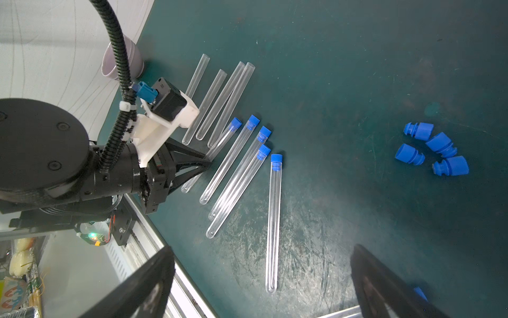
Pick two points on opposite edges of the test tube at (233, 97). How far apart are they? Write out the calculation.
Physical size: about 15.5 cm
Edges: (209, 147), (251, 64)
Size in the image = sqrt((251 - 209)^2 + (147 - 64)^2) = 93 px
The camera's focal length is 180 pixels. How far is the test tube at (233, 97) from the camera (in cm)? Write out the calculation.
Distance = focal length * physical size / size in the image = 180 * 15.5 / 93 = 30.0 cm
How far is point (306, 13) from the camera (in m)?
0.277
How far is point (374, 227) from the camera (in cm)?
18.4
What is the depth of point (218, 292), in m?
0.255
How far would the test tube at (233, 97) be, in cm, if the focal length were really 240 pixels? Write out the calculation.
Distance = focal length * physical size / size in the image = 240 * 15.5 / 93 = 40.0 cm
